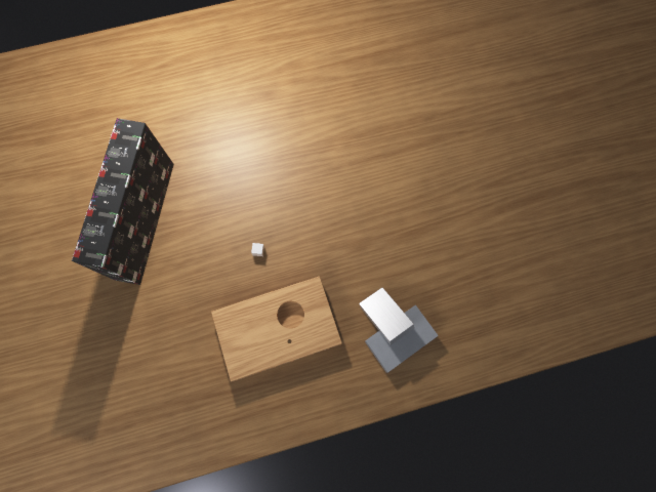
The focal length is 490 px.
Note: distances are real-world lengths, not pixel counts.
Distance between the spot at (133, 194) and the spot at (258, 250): 239 millimeters
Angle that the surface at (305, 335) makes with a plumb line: 90°
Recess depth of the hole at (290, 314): 20 millimeters
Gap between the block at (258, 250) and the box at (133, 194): 193 millimeters
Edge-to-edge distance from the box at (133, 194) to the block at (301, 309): 151 millimeters
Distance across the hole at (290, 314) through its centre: 50 millimeters
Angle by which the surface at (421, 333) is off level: 0°
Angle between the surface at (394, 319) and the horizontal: 22°
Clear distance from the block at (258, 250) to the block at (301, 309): 75 millimeters
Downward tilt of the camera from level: 76°
